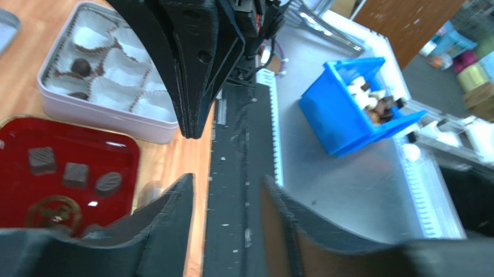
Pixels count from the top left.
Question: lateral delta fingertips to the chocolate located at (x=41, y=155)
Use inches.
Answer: left by 8.7in

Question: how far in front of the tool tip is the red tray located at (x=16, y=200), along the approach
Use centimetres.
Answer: approx. 7.4cm

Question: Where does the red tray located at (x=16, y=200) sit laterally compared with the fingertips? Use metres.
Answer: left by 0.237m

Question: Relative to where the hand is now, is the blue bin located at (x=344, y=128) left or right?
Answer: right

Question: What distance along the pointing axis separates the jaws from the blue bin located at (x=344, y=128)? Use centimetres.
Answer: approx. 27.2cm

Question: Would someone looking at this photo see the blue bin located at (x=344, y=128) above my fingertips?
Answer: yes

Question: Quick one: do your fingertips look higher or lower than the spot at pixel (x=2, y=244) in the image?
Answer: higher

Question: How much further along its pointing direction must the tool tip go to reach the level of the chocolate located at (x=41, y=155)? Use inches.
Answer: approx. 4.9in

